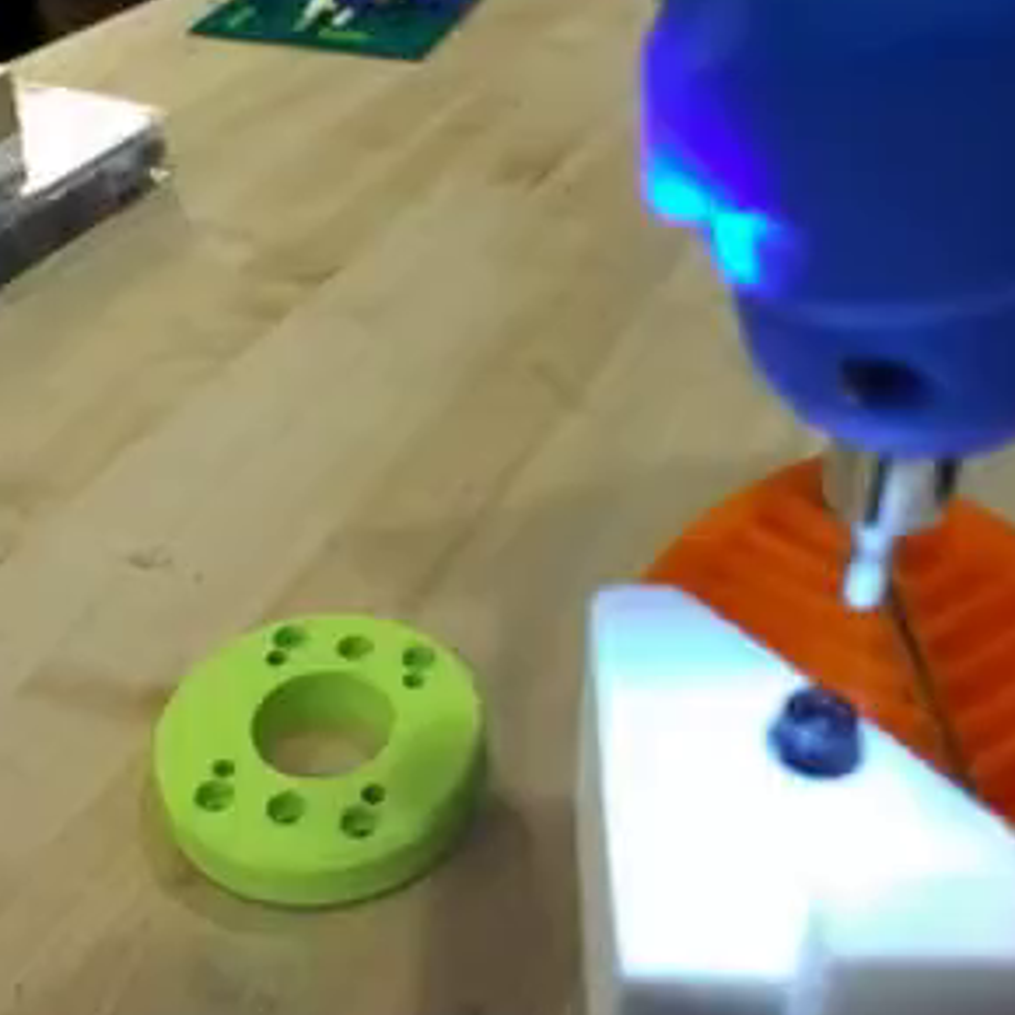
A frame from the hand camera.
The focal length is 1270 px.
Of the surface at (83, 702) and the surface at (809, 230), the surface at (83, 702) is lower.
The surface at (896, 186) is 25.6 centimeters above the tabletop.
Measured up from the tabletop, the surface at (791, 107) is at 26.0 centimeters.
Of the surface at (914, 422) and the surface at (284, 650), the surface at (284, 650) is lower.
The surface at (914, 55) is 26.5 centimeters above the tabletop.
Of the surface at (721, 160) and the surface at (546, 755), the surface at (721, 160) is higher.
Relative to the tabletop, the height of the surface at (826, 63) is 26.3 centimeters.
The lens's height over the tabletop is 28.9 centimeters.
